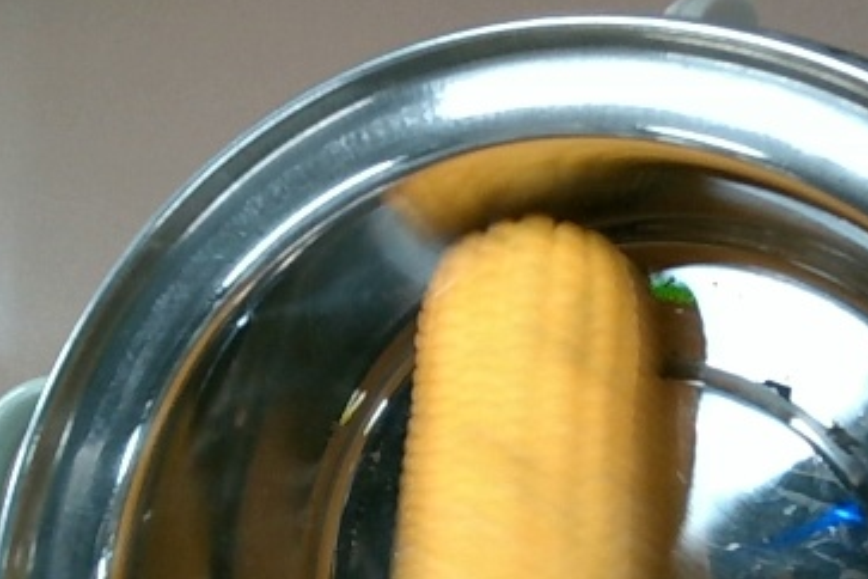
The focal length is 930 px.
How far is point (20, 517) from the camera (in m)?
0.20
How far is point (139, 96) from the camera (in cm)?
38.7
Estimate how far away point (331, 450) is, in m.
0.23
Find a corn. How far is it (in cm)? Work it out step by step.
Position in the image: (534, 522)
Endpoints: (390, 559), (680, 559)
Size in pixels = 680 - 390 = 290 px
Physical size ≈ 6.2 cm
Distance from the camera = focal length · physical size / size in pixels = 930 · 6.2 / 290 = 19.9 cm
